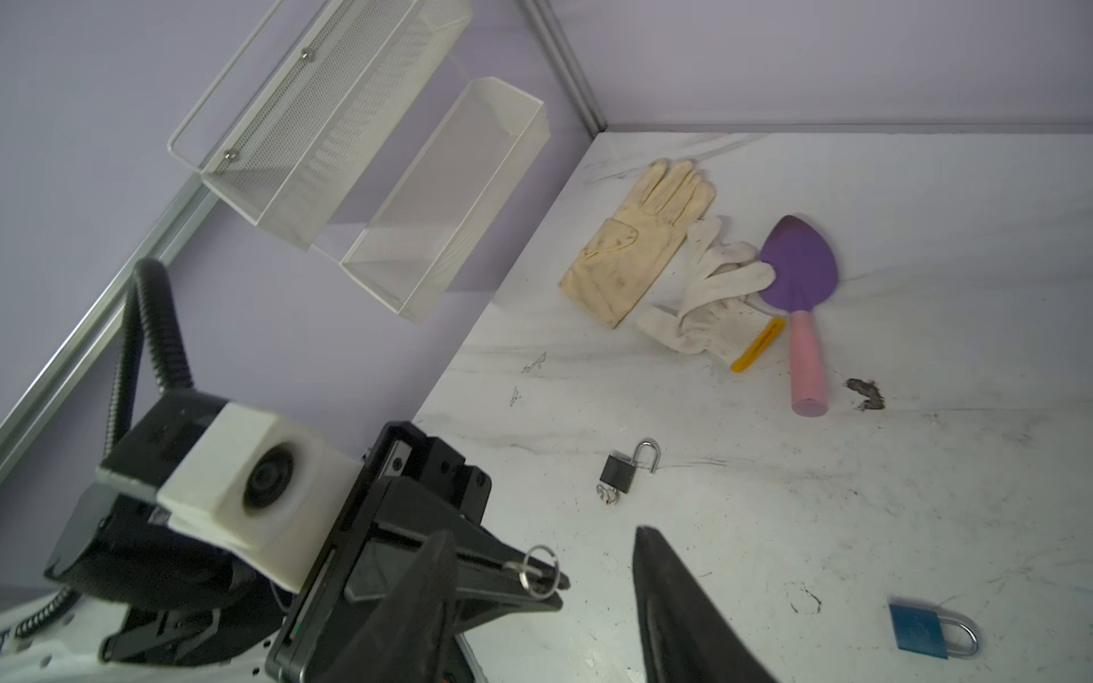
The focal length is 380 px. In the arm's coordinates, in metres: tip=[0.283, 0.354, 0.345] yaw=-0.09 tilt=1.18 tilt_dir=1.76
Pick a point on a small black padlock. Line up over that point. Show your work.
Small black padlock: pixel (618, 471)
Where the gripper would land: (757, 600)
Offset right in the picture ≈ -0.102 m
Offset up in the picture ≈ 0.114 m
Picture right, in the arm's axes = (cos(yaw), sin(yaw)) = (cos(-0.09), sin(-0.09)) = (0.996, -0.090)
Picture up, in the arm's axes = (-sin(yaw), cos(yaw)) = (0.090, 0.996)
Move = offset right × picture right + offset up × picture up = -0.102 × (0.996, -0.090) + 0.114 × (0.090, 0.996) = (-0.091, 0.123) m
Target = tip + move = (0.283, 0.354) + (-0.091, 0.123) = (0.192, 0.477) m
Distance to move = √((-0.091)² + 0.123²) = 0.153 m
Lined up before the move (within 0.02 m)? 0.153 ≥ 0.02, so no
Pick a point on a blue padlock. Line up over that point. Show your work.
Blue padlock: pixel (920, 629)
Where the gripper would land: (757, 600)
Offset right in the picture ≈ 0.096 m
Offset up in the picture ≈ -0.018 m
Picture right, in the arm's axes = (cos(yaw), sin(yaw)) = (cos(-0.09), sin(-0.09)) = (0.996, -0.090)
Picture up, in the arm's axes = (-sin(yaw), cos(yaw)) = (0.090, 0.996)
Move = offset right × picture right + offset up × picture up = 0.096 × (0.996, -0.090) + (-0.018) × (0.090, 0.996) = (0.094, -0.027) m
Target = tip + move = (0.283, 0.354) + (0.094, -0.027) = (0.377, 0.327) m
Distance to move = √(0.094² + (-0.027)²) = 0.098 m
Lined up before the move (within 0.02 m)? 0.098 ≥ 0.02, so no
